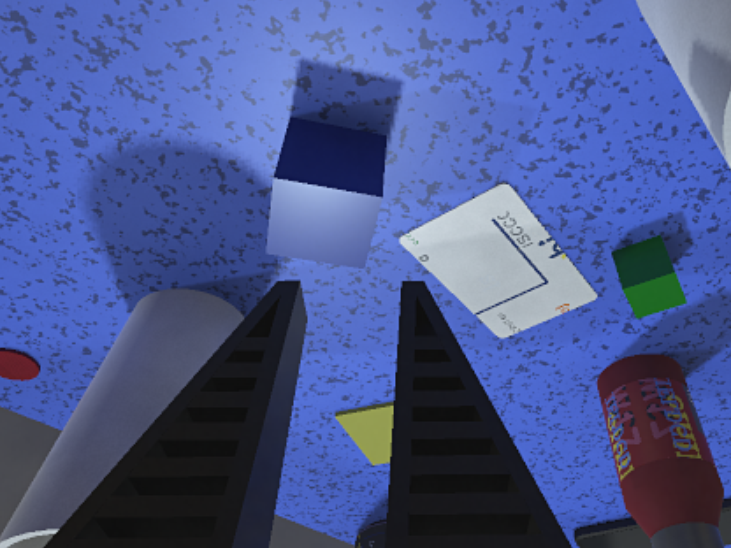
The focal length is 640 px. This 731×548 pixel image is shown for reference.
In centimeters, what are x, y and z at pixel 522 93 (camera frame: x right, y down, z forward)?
(5.6, -6.3, 21.4)

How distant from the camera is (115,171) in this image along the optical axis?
25.4 centimetres

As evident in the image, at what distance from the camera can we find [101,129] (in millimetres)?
240

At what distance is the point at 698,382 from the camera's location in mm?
335

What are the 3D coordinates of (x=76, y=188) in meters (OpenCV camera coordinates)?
(-0.109, -0.034, 0.262)

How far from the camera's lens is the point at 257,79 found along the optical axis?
21.9 centimetres

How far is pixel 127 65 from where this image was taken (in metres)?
0.22

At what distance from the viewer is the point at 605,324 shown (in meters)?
0.30

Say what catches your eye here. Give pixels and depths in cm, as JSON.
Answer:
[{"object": "card", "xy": [499, 262], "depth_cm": 27.5}, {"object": "bottle", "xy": [665, 464], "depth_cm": 28.0}, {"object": "block", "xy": [325, 194], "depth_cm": 20.9}, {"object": "coin", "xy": [11, 364], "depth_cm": 34.9}]

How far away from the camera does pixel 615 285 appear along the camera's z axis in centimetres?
28.2

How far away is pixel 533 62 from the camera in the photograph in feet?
0.67
